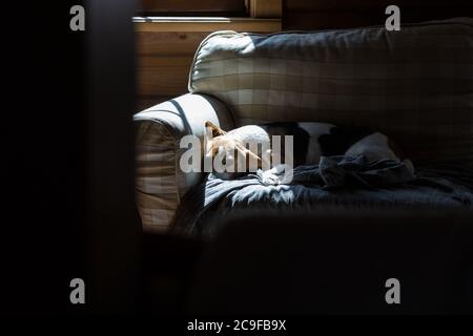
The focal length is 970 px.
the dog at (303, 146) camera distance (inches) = 129.1
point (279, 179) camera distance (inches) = 119.5
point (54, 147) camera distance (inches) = 60.9
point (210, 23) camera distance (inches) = 151.1
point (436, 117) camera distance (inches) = 133.5
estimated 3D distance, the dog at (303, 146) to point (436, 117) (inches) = 19.7
